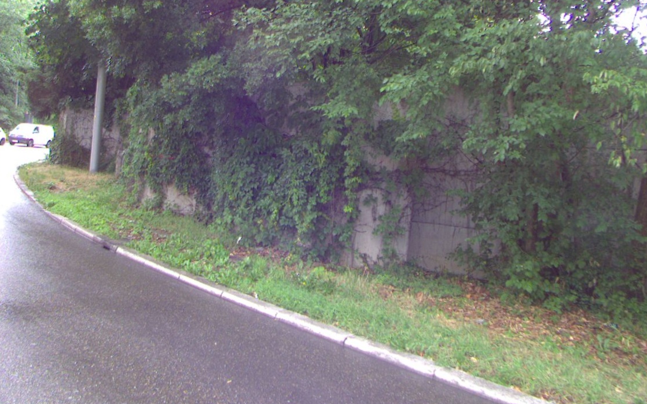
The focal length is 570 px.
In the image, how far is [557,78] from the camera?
6.27 meters

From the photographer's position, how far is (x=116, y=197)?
1467cm

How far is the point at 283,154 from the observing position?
30.7 feet

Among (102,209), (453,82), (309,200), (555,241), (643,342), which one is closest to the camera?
(453,82)

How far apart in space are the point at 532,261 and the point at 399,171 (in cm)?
249

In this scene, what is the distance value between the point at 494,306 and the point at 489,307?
76 mm

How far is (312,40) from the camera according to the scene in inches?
276

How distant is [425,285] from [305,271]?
5.76 ft

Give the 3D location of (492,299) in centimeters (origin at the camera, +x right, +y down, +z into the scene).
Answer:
(232, 129, 840)

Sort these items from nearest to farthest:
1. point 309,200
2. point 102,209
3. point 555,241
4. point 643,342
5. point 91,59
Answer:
point 643,342, point 555,241, point 309,200, point 102,209, point 91,59

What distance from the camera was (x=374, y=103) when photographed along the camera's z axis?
8.46 meters

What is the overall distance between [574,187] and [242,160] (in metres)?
5.16

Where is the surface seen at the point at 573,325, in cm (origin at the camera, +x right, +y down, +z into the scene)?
(295, 141, 733)

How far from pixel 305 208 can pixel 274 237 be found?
119 centimetres

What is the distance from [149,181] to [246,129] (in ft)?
14.8

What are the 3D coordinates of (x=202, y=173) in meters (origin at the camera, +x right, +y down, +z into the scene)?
(-2.80, -0.63, 13.01)

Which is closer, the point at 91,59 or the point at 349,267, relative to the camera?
the point at 349,267

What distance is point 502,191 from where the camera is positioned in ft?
27.7

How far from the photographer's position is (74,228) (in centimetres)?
1093

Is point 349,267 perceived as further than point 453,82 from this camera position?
Yes

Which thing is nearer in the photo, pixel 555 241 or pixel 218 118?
pixel 555 241

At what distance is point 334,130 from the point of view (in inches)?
337

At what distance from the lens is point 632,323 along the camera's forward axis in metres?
7.60
